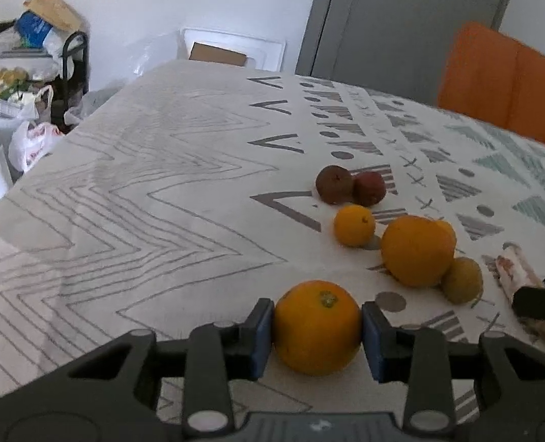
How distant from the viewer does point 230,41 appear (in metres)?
1.521

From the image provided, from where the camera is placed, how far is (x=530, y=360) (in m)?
0.071

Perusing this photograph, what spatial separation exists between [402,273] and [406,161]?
14.5 cm

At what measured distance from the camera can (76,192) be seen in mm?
217

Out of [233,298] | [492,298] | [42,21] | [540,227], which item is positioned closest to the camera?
[233,298]

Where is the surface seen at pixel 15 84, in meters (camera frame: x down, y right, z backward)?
(-0.584, -1.145, -1.305)

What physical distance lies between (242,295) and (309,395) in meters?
0.058

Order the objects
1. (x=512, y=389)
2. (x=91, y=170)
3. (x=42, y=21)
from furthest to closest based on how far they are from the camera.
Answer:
1. (x=42, y=21)
2. (x=91, y=170)
3. (x=512, y=389)

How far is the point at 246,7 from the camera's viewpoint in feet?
4.736

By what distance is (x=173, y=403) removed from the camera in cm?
12.8

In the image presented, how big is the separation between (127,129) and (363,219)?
7.92 inches

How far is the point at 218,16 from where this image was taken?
57.69 inches

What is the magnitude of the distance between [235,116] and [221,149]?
0.067 metres

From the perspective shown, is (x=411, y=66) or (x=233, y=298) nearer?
(x=233, y=298)

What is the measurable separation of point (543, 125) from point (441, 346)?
918 mm

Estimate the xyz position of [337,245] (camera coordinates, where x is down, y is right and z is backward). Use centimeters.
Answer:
(1.4, 3.8, -22.0)

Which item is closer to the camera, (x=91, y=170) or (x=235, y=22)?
(x=91, y=170)

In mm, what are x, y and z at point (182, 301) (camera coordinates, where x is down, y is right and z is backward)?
(37, -42, -170)

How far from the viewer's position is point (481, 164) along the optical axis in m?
0.359

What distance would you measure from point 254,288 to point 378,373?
3.72 inches

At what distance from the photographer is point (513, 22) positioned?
1308 millimetres

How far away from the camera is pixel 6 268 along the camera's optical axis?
16.0cm

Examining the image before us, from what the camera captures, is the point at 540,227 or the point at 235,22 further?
the point at 235,22
